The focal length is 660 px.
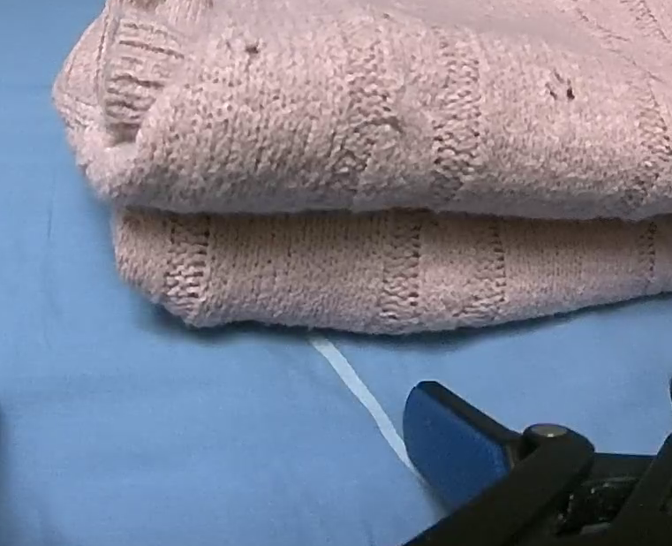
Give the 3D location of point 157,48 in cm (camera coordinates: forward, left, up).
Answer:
(12.6, 3.5, 4.6)

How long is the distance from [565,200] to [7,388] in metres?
0.140

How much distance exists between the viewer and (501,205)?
0.490ft

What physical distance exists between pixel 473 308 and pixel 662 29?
12.4cm

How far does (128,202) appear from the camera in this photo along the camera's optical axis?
0.443 ft

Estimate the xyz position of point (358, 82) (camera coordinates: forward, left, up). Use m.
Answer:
(0.125, -0.005, 0.036)

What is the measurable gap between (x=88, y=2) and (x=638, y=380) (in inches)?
10.26

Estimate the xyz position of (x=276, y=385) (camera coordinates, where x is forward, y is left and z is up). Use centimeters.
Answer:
(15.3, 1.3, -2.6)

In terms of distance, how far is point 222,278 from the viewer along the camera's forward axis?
0.150 meters

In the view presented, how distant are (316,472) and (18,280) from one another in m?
0.093

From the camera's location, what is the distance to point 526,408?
6.25 inches

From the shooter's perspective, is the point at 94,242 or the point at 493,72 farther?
the point at 94,242

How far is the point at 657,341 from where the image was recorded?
0.177 metres

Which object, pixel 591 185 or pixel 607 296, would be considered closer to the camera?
pixel 591 185

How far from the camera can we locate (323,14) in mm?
135

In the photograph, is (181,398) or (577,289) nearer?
(181,398)

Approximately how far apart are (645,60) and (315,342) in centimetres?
12.6

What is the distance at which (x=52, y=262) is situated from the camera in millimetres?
167

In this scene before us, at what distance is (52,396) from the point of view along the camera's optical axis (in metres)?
0.142

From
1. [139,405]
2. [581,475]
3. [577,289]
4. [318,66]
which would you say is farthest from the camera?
[577,289]

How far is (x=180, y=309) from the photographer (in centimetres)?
15.1

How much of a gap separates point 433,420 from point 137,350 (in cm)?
7.2

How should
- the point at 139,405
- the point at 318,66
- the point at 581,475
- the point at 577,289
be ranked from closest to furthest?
the point at 581,475 < the point at 318,66 < the point at 139,405 < the point at 577,289
